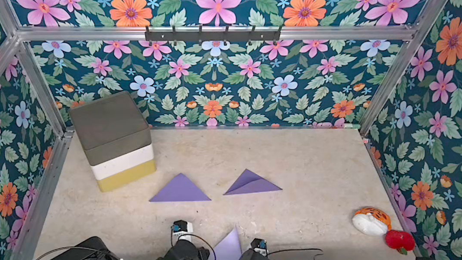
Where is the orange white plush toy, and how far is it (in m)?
(369, 220), 0.908 m
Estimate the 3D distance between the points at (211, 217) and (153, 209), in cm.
18.5
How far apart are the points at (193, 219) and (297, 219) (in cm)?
32.3
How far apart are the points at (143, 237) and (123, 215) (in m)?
0.105
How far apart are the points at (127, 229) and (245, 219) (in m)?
0.364
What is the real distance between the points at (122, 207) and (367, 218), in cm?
73.6
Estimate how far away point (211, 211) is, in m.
1.004
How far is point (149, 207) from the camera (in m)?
1.014
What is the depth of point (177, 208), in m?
1.005
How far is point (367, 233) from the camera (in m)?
0.924
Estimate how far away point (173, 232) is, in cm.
83.6
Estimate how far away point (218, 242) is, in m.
0.924
